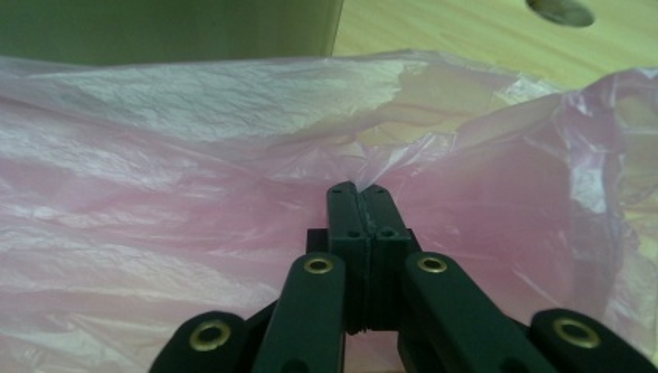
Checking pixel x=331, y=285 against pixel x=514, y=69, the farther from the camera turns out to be pixel x=514, y=69.
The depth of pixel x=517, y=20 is 23 centimetres.
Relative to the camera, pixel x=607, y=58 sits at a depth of 21 centimetres.
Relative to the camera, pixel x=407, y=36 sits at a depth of 21 centimetres.
